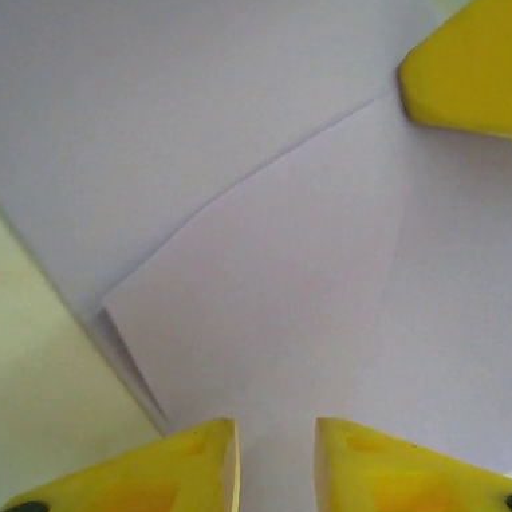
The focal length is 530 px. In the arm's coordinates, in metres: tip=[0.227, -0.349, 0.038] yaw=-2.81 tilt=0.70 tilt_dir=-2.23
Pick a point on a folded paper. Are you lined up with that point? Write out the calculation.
Folded paper: pixel (375, 275)
Spot straight below the gripper: (216, 406)
Gap right in the image ≈ 0.046 m
Gap up in the image ≈ 0.024 m
Image right, in the arm's axes = (cos(yaw), sin(yaw)) = (cos(-2.81), sin(-2.81)) = (-0.946, -0.326)
Image up, in the arm's axes = (-sin(yaw), cos(yaw)) = (0.326, -0.946)
Move = gap right * image right + gap up * image up = 0.046 * (-0.946, -0.326) + 0.024 * (0.326, -0.946) = (-0.036, -0.038) m
New position = tip + move = (0.227, -0.349) + (-0.036, -0.038) = (0.191, -0.387) m
Distance to move = sqrt((-0.036)^2 + (-0.038)^2) = 0.052 m
Lined up (within 0.02 m)? 0.052 >= 0.02, so no
